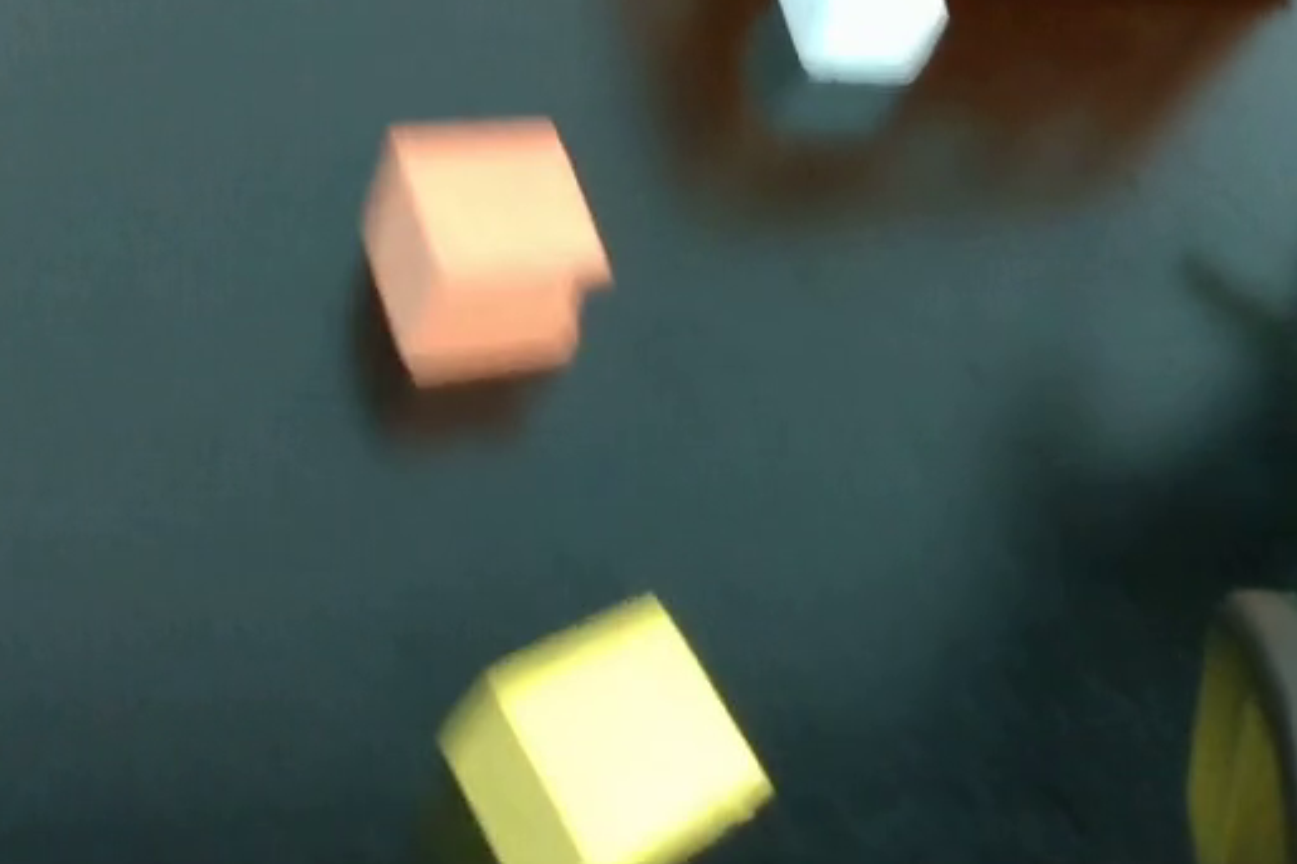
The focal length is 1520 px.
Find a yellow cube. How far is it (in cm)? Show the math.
Pixel: (600, 761)
Edges: (480, 821), (716, 696)
Size in the image = √((716 - 480)² + (821 - 696)²) = 267 px
Real size ≈ 4.8 cm
Depth = focal length · real size / size in the image = 1520 · 4.8 / 267 = 27.3 cm
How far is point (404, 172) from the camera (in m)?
0.313
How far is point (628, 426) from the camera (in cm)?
33.8
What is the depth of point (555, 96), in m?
0.392
